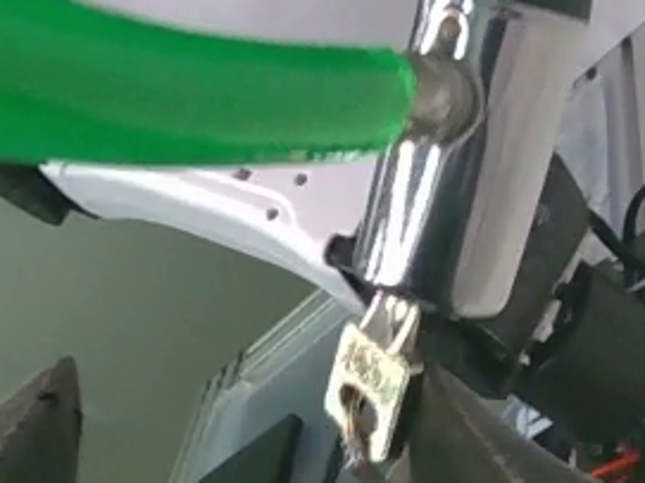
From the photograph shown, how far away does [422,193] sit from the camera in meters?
0.13

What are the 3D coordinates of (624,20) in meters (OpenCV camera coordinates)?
(0.192, -0.142, 0.674)

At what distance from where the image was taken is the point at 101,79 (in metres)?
0.08

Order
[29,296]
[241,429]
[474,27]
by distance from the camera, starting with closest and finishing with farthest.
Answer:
[474,27] → [241,429] → [29,296]

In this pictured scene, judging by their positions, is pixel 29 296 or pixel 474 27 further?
pixel 29 296

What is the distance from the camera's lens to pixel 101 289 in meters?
1.25

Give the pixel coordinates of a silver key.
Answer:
(370, 386)

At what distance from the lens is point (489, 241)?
0.13 meters

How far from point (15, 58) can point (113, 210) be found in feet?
1.49

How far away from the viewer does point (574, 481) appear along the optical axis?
10.1cm

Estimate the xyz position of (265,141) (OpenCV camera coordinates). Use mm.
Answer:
(-5, -9, 96)

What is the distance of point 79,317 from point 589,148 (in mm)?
813

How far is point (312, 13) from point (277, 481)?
321 mm

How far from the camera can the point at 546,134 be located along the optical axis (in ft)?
0.43

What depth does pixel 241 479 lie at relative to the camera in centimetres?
75.0

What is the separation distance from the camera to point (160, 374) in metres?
1.31

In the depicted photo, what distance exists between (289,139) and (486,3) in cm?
3.8

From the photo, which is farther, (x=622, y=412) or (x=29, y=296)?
(x=29, y=296)
